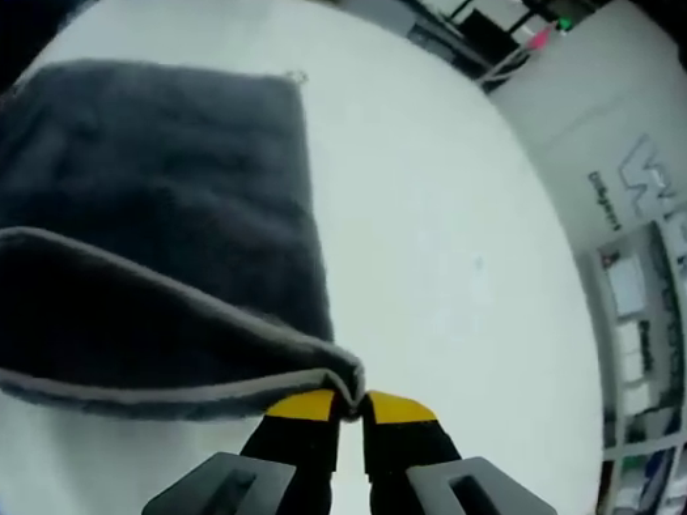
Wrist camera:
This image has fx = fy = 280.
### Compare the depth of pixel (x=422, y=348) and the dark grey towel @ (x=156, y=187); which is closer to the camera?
The dark grey towel @ (x=156, y=187).

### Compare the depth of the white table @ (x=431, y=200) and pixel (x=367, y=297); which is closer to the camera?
Pixel (x=367, y=297).

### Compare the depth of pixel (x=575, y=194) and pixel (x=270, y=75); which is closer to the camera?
Pixel (x=270, y=75).

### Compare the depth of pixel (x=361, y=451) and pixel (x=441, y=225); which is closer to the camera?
Pixel (x=361, y=451).

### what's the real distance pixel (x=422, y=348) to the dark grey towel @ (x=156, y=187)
23.2 cm.

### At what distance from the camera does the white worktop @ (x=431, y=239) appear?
27.1 cm.

